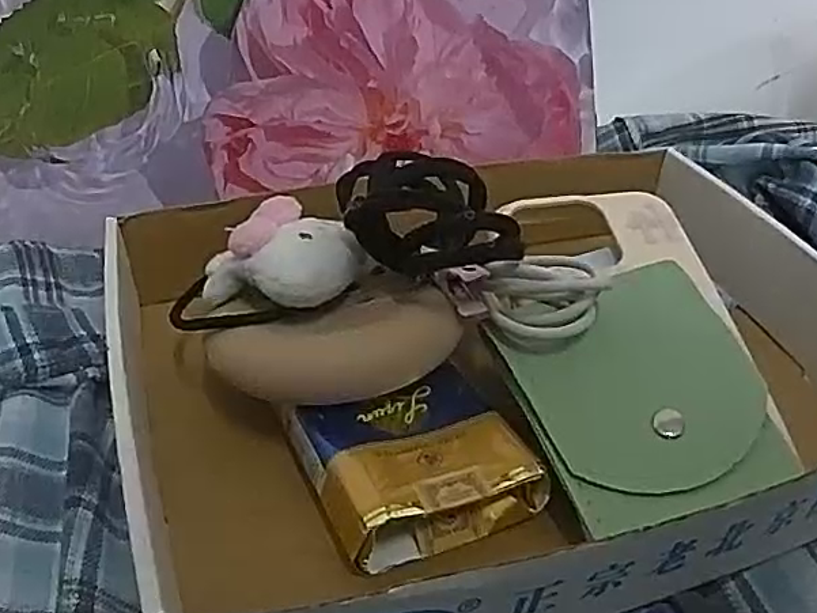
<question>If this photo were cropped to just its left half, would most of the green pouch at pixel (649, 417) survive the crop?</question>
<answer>No</answer>
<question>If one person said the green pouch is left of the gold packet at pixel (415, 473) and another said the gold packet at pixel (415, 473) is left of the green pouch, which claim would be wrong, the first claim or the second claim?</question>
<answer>The first claim</answer>
